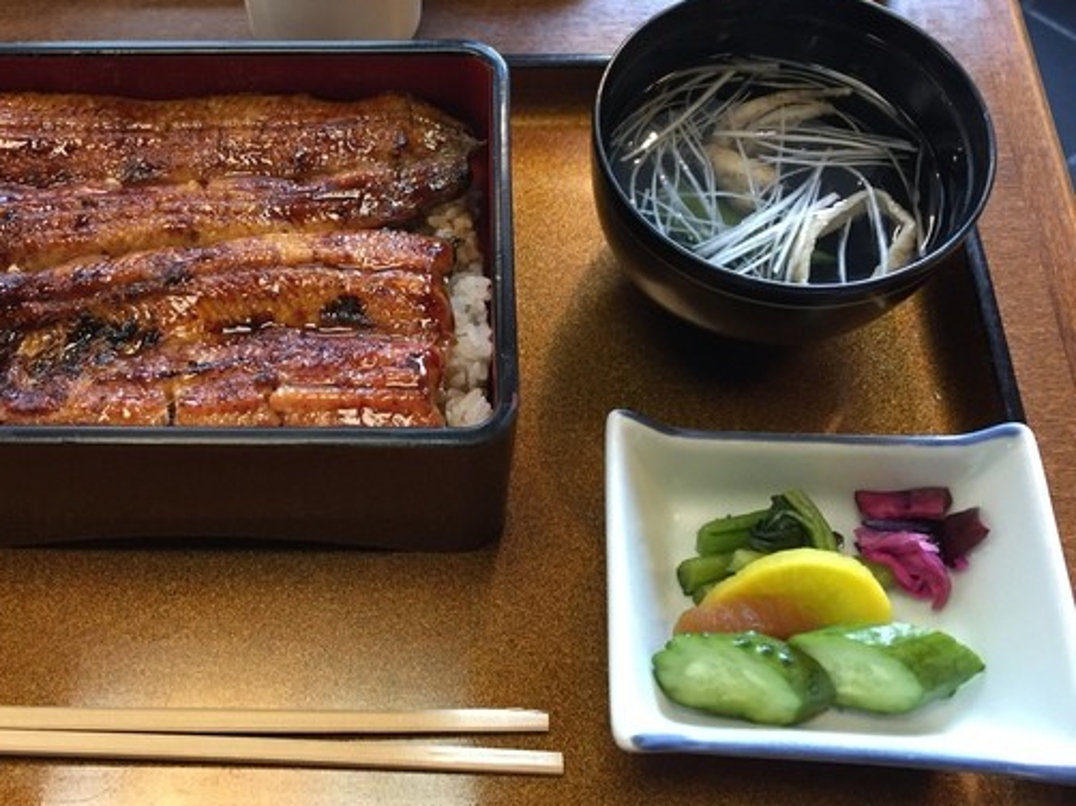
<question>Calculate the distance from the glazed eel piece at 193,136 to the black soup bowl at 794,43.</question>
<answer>Roughly 16.7 centimetres.</answer>
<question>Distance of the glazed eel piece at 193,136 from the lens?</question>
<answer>The glazed eel piece at 193,136 sits about 47.7 centimetres away.</answer>
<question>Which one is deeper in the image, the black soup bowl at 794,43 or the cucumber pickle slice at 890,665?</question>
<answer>The farther one is the black soup bowl.</answer>
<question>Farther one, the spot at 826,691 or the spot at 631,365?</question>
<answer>I'd go with the spot at 631,365.</answer>
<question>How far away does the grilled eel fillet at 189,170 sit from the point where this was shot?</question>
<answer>47.4 centimetres, roughly.</answer>
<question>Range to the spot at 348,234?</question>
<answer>I'd say 45.8 centimetres.</answer>
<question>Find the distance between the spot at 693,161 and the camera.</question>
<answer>47.1 centimetres or so.</answer>
